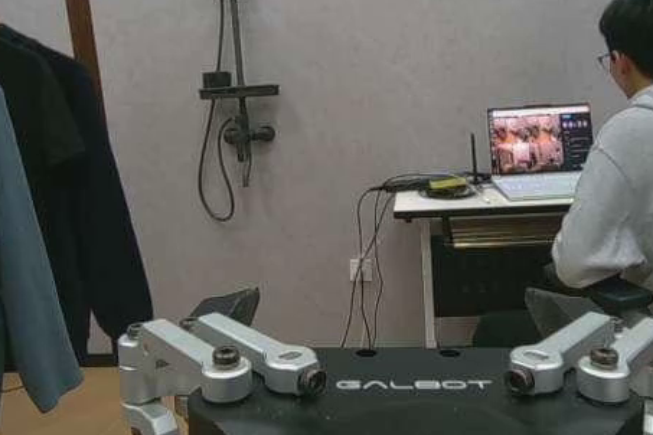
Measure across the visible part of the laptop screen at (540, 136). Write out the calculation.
Actual size ≈ 21.9 cm
Endpoints: (538, 106), (543, 172)
Size in the image = √((543 - 538)² + (172 - 106)²) = 66 px
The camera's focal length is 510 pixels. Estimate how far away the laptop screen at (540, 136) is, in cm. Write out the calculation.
Depth = focal length × actual size / size in the image = 510 × 21.9 / 66 = 169.2 cm
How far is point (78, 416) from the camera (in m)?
1.678
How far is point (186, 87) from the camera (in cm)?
188.4
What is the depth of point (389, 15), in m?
1.807
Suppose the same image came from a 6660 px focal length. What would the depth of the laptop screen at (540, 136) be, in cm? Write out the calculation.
Depth = focal length × actual size / size in the image = 6660 × 21.9 / 66 = 2209.9 cm
